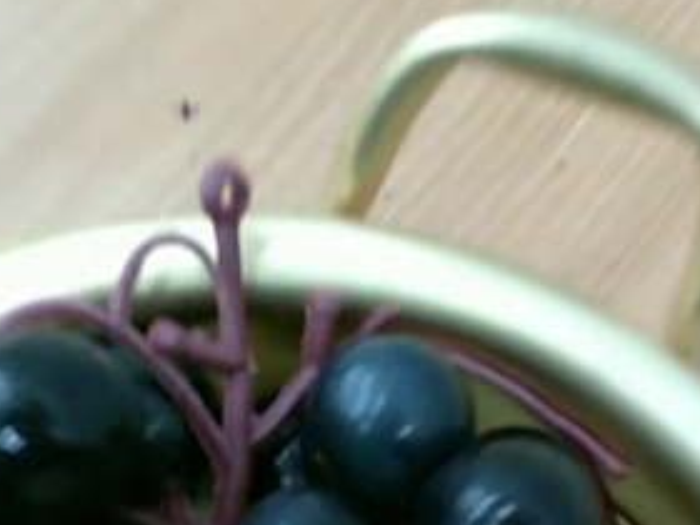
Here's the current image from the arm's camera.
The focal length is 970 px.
Say the depth of the spot at 413,508. Tell me briefly.
Answer: 10.5 cm from the camera.
I'd like to know which is nearer the camera: the spot at 71,266 or the spot at 383,26. Answer in a sentence.
Answer: The spot at 71,266 is nearer the lens.
How much farther than the spot at 138,401 is the spot at 278,161 from the camera? Tell me briefly.
Answer: 11.1 cm behind.
Report the depth value at the spot at 668,431. Answer in a sentence.
Answer: That's 11.9 cm.
How far is the spot at 518,396 from me, looking through this camera? Tell me briefly.
Answer: 12.3 cm, roughly.
